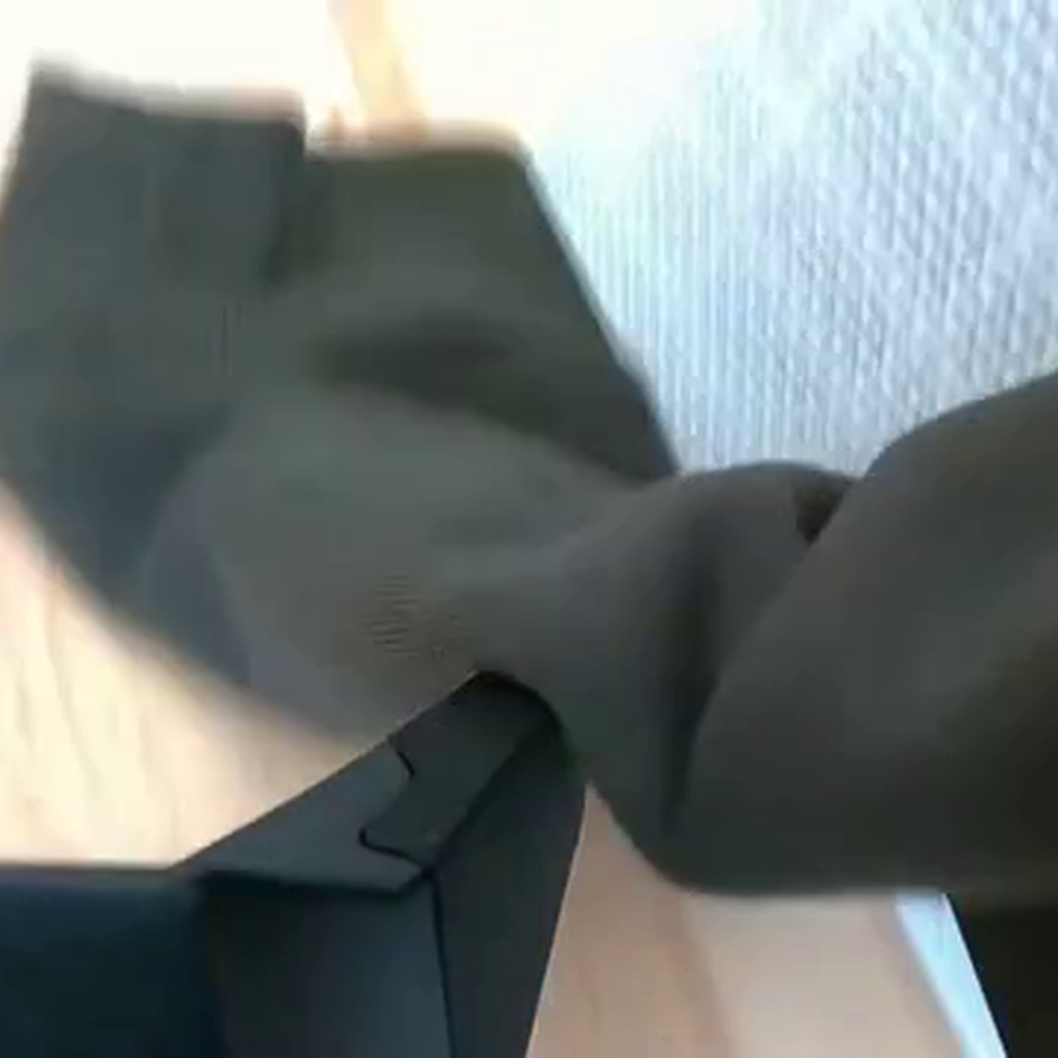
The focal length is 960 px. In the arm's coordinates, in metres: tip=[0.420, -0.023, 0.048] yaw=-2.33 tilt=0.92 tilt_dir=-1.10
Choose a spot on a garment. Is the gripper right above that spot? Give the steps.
Garment: pixel (718, 692)
Spot straight below the gripper: (749, 694)
Error right in the picture ~ -0.013 m
Error up in the picture ~ -0.007 m
Picture right, in the arm's axes = (cos(yaw), sin(yaw)) = (cos(-2.33), sin(-2.33)) = (-0.688, -0.725)
Picture up, in the arm's axes = (-sin(yaw), cos(yaw)) = (0.725, -0.688)
Move = error right * picture right + error up * picture up = -0.013 * (-0.688, -0.725) + (-0.007) * (0.725, -0.688) = (0.004, 0.014) m
New position = tip + move = (0.420, -0.023) + (0.004, 0.014) = (0.424, -0.009) m
Distance to move = sqrt(0.004**2 + 0.014**2) = 0.015 m
Lined up (within 0.02 m)? 0.015 < 0.02, so yes
